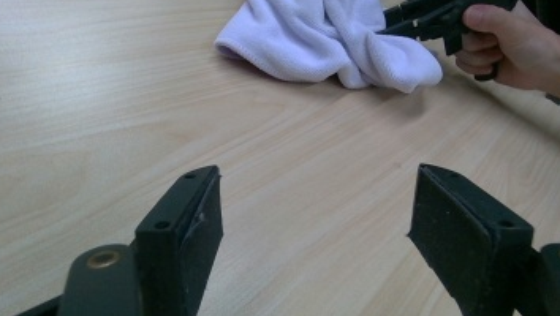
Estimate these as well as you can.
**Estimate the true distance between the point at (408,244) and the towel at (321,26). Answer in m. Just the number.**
0.197

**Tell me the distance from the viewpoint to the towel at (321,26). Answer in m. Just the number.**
0.301

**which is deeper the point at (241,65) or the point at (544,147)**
point at (544,147)

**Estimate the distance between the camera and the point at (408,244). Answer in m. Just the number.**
0.207

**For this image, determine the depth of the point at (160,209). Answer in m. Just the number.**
0.077

